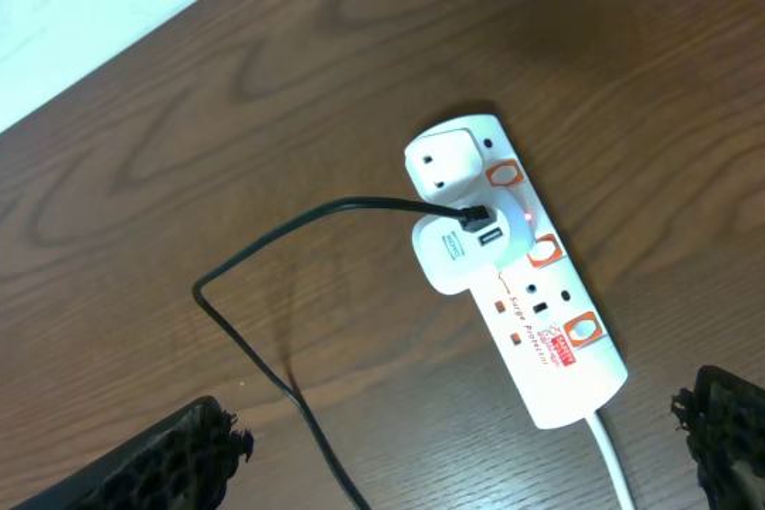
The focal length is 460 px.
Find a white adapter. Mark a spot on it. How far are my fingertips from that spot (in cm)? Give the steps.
Where the fingertips would meet: pixel (440, 421), depth: about 9.5 cm
White adapter: pixel (517, 274), depth: about 28.8 cm
Forward = object depth - fingertip depth = 28.8 - 9.5 = 19.3 cm
Right of the fingertips: about 4.8 cm
Down from the fingertips: about -2.1 cm
Distance = sqrt(forward^2 + right^2 + down^2) = sqrt(19.3^2 + 4.8^2 + (-2.1)^2) = 20.0 cm
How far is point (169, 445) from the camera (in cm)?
7.7
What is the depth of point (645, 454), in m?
0.295
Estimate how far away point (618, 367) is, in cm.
28.2
